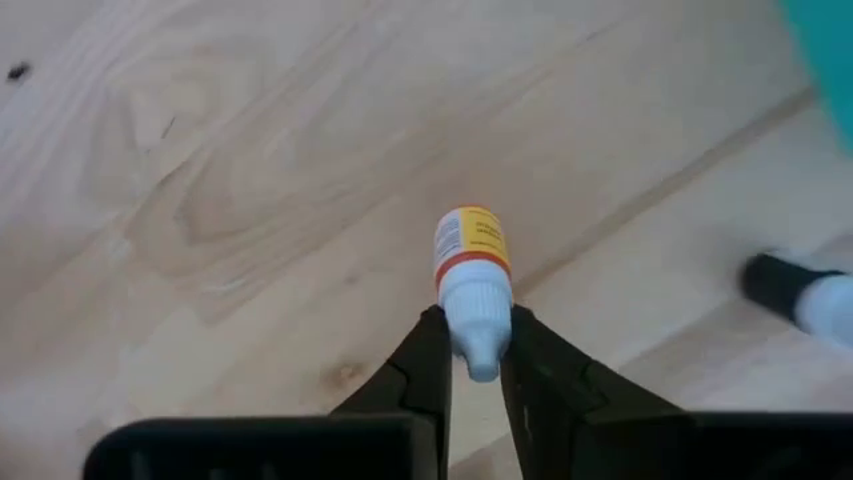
[request] With x counting up from the image's left edge, would assigning the small white-capped bottle at x=472, y=260's x to the tiny bottle at x=804, y=292 by mistake give an x that is too large or too small?
[reply] too small
[request] Does a push to the right in the image carry the tiny bottle at x=804, y=292 away from or toward the small white-capped bottle at x=472, y=260?
[reply] away from
